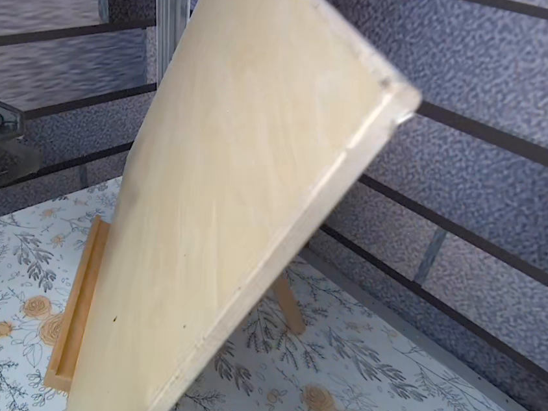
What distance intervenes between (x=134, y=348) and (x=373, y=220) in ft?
1.247

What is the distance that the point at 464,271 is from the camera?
467 mm

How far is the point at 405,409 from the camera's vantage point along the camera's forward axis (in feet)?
1.363

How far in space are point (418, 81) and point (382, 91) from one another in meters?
0.373

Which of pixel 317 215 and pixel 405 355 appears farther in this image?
pixel 405 355

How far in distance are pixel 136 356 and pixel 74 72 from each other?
51.4 centimetres

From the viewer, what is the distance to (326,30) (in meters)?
0.135

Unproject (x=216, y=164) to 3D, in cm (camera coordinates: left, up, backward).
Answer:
(2.4, 1.5, -17.7)

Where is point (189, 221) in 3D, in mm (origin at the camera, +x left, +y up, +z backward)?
(36, -6, -181)

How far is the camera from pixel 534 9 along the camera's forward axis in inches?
14.71

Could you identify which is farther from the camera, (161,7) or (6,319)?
(161,7)

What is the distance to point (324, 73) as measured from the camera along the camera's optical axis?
12.4 centimetres

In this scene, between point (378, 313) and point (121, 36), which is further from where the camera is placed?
point (121, 36)

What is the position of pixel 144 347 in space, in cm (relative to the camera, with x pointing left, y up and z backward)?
(5.4, -5.4, -17.1)

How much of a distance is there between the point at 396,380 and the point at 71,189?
527 mm

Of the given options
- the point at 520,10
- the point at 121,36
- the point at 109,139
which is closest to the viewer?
the point at 520,10

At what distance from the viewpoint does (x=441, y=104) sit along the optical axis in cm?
43.6

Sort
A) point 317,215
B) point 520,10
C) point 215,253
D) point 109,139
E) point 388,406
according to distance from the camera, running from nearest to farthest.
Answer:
point 317,215
point 215,253
point 520,10
point 388,406
point 109,139

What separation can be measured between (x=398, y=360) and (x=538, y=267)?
147 mm

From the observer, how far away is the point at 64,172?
0.633 meters

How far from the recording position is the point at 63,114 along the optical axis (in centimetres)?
59.3

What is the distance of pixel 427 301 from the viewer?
503mm

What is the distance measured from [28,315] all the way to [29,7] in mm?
339
